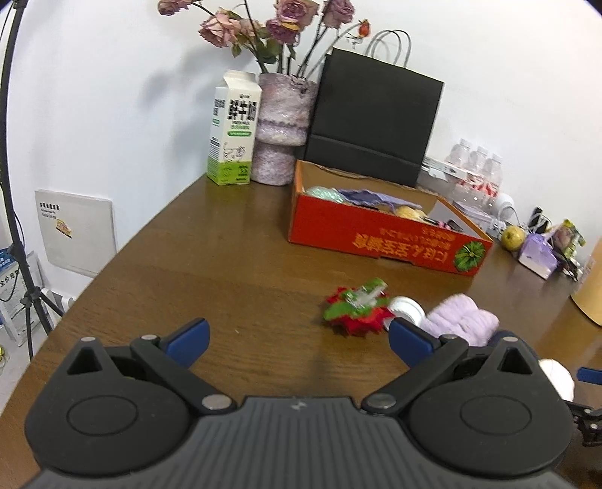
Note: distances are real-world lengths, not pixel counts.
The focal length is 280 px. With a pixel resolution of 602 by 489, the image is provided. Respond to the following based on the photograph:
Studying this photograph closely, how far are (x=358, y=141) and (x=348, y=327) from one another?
1.428 feet

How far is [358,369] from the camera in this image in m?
0.21

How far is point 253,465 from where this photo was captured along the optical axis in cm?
3.9

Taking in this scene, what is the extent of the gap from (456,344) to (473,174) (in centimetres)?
58.4

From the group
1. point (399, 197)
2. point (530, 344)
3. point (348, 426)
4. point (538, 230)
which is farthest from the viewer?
point (538, 230)

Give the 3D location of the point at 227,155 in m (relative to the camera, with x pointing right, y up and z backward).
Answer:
(-0.138, 0.184, -0.508)

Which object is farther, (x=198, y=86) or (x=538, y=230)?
(x=538, y=230)

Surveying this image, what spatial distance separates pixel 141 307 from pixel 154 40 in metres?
0.71

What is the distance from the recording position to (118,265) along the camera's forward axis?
0.26 m

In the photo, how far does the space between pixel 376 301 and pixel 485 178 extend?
63.4 centimetres

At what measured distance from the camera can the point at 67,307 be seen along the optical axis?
90.0cm

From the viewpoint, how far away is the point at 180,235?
1.124 ft

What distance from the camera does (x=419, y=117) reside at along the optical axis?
50.0 centimetres

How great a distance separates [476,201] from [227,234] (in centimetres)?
65.8

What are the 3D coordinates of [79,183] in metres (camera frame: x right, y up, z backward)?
(-0.719, 0.220, -0.689)

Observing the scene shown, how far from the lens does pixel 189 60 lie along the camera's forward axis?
1.779 ft

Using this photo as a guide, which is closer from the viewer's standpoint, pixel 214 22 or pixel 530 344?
pixel 530 344

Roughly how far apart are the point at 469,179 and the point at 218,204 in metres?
0.53

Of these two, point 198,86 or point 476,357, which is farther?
point 198,86

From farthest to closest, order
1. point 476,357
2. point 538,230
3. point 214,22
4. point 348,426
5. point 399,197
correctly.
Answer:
1. point 538,230
2. point 399,197
3. point 214,22
4. point 476,357
5. point 348,426

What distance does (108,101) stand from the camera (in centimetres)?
57.4

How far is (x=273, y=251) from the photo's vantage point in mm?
352

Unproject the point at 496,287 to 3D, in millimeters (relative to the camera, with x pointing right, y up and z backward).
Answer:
(339, -64, -392)
